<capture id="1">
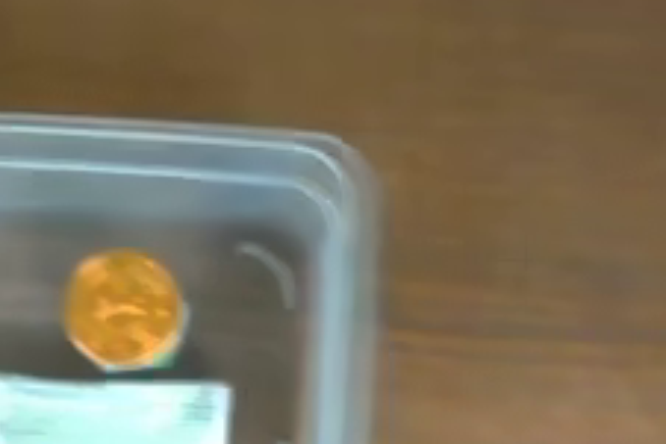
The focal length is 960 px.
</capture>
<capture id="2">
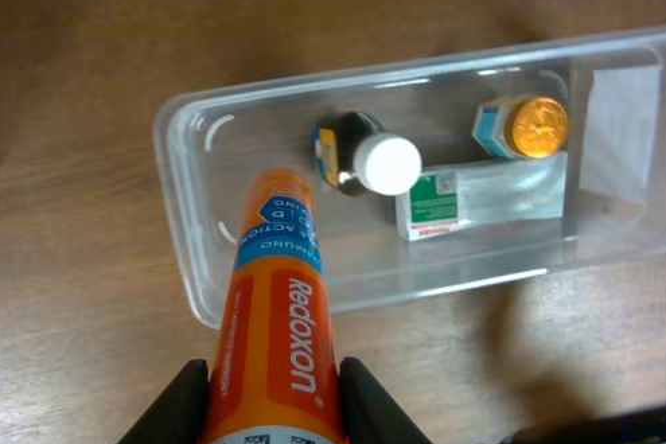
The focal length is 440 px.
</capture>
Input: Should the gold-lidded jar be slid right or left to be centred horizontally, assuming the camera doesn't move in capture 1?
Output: Right.
